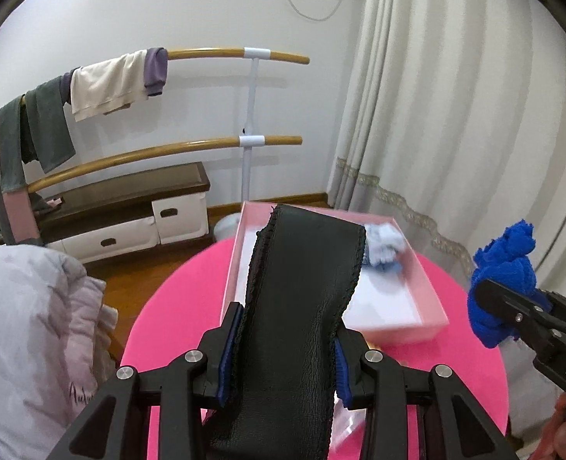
Which is the far one, the surface at x=264, y=201 or the surface at x=159, y=338?
A: the surface at x=159, y=338
B: the surface at x=264, y=201
B
Which one's further back, the surface at x=271, y=183 or the surface at x=318, y=400?
A: the surface at x=318, y=400
B: the surface at x=271, y=183
B
Let me know the depth of the surface at x=353, y=357.
A: 2 centimeters
B: 3 centimeters
C: 5 centimeters
D: 8 centimeters
D
I'm checking: the surface at x=258, y=438 further than 3.9 centimeters from the camera?
A: Yes
B: No
A
Tell me how far into the scene the surface at x=101, y=248 sits, measured from the camera.
A: 60 centimeters
B: 218 centimeters
C: 114 centimeters
D: 415 centimeters
C
Quick check: how far is the surface at x=101, y=248 from the surface at x=353, y=357?
A: 17 centimeters
B: 153 centimeters
C: 35 centimeters
D: 73 centimeters
B
